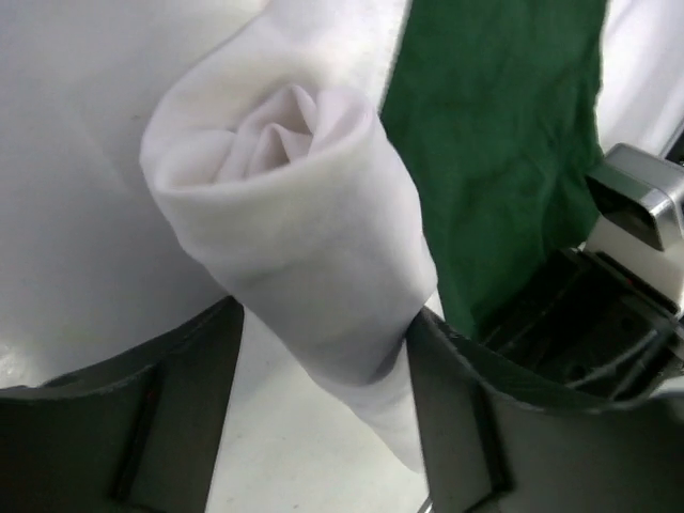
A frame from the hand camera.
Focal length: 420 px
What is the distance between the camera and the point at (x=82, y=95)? ~4.0in.
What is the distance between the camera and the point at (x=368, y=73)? ~6.0in.
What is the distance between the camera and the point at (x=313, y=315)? ~4.7in.
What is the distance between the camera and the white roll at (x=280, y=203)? ~3.8in.
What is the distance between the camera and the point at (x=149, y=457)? ~3.1in.
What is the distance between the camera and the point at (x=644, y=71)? ~13.2in.
